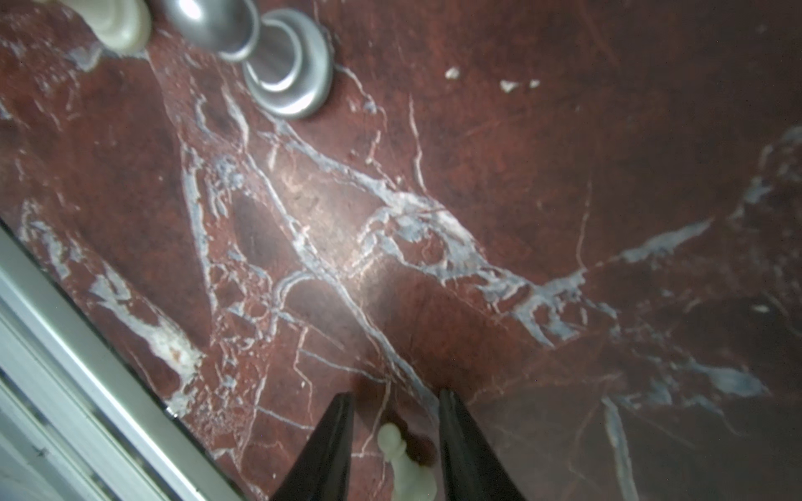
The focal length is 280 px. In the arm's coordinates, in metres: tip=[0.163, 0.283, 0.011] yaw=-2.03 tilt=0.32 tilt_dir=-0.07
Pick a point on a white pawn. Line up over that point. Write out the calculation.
White pawn: pixel (404, 459)
Where the gripper would land: (397, 397)
Gap right in the picture ~ 0.003 m
Gap up in the picture ~ -0.024 m
Picture right, in the arm's axes = (cos(yaw), sin(yaw)) = (cos(-2.03), sin(-2.03)) = (-0.443, -0.896)
Picture up, in the arm's axes = (-sin(yaw), cos(yaw)) = (0.896, -0.443)
Move = gap right * picture right + gap up * picture up = 0.003 * (-0.443, -0.896) + (-0.024) * (0.896, -0.443) = (-0.023, 0.008) m
Goal = tip + move = (0.163, 0.283) + (-0.023, 0.008) = (0.140, 0.291) m
Length of the move = sqrt((-0.023)**2 + 0.008**2) = 0.024 m
Lined up before moving (within 0.02 m)? 0.024 >= 0.02, so no
